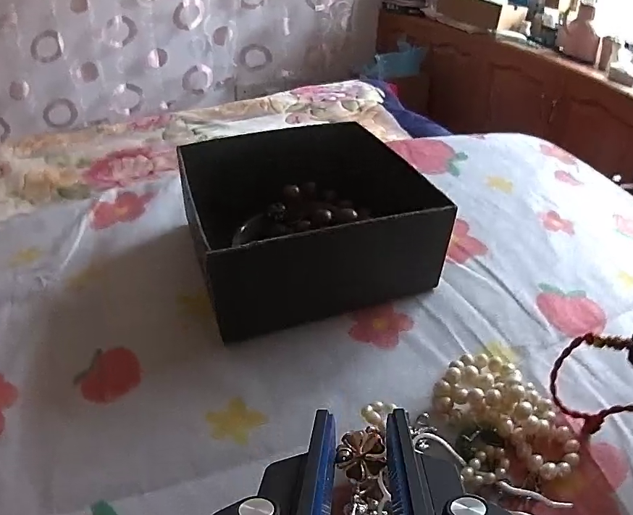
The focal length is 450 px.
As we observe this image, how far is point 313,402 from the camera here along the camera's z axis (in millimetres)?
192

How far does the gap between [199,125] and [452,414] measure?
3.936ft

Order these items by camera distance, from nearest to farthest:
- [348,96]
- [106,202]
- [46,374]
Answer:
[46,374] < [106,202] < [348,96]

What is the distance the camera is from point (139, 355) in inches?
8.38

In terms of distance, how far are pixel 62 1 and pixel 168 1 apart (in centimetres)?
47.5

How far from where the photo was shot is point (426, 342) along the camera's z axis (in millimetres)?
221

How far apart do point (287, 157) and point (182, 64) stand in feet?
6.111

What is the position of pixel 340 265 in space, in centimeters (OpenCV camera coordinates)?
(1.1, 0.4, 21.3)

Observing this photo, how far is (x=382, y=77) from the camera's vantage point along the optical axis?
1.783 m

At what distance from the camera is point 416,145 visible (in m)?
0.423

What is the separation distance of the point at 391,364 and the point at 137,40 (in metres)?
1.987

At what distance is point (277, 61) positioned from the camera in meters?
2.010

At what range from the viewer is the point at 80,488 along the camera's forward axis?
15.2 centimetres

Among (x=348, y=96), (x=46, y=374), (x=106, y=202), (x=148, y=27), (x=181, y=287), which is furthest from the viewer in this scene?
(x=148, y=27)

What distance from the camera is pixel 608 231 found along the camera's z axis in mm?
319

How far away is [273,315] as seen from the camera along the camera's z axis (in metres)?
0.216

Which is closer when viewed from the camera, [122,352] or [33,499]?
[33,499]

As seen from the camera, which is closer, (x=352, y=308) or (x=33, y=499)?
(x=33, y=499)

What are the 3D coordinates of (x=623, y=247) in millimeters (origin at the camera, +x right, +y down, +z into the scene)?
(247, -15, 301)

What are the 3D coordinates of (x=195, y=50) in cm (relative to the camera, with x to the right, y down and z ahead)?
(-56.4, -95.5, 184.2)

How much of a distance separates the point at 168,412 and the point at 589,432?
20.0 centimetres

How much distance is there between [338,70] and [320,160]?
6.687ft
